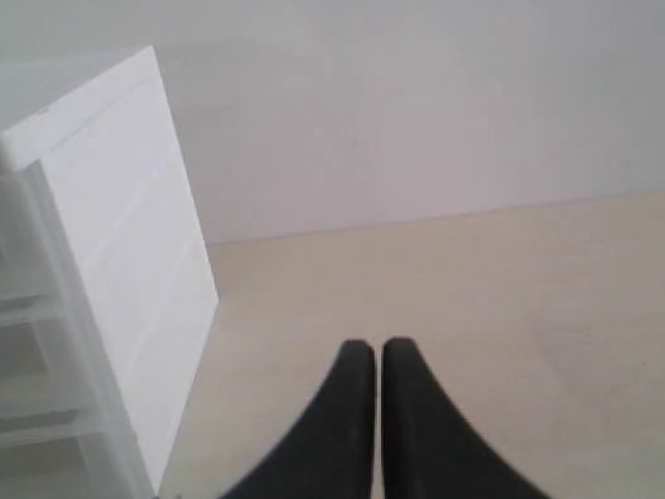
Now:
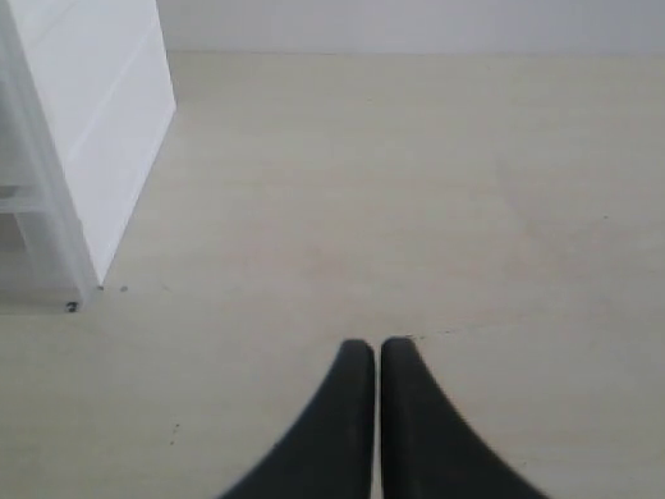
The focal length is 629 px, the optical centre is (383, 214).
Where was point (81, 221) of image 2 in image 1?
[136, 435]
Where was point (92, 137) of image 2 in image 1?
[144, 350]
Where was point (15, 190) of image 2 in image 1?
[77, 413]
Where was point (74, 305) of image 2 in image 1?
out of view
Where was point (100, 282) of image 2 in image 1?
[155, 492]
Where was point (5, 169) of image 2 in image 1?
[68, 396]
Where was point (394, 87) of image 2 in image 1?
[420, 253]
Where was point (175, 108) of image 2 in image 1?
[218, 300]
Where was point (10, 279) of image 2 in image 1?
out of view
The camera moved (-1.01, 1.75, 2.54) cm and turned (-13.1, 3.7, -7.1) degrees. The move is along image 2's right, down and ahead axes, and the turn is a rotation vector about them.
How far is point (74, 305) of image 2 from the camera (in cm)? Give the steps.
Match in image 1: out of view, so can't triangulate
Depth by eye ≈ 35.1 cm
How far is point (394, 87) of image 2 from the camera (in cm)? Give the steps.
Match in image 1: (420, 253)
Lens distortion: small
With the camera's turn undone = (420, 253) rotated by (13.1, -3.7, 7.1) degrees = (383, 110)
Disparity in y = 110 − 87 = 23 px
Pixels from centre = 110 − 214 = -104 px
Depth = (focal length × move down − pixels from centre × move ahead) / disparity = (629 × 1.75 − (-104) × 2.54) / 23 = (1100.75 − (-264.16)) / 23 = 1364.91 / 23 = 59.3 cm
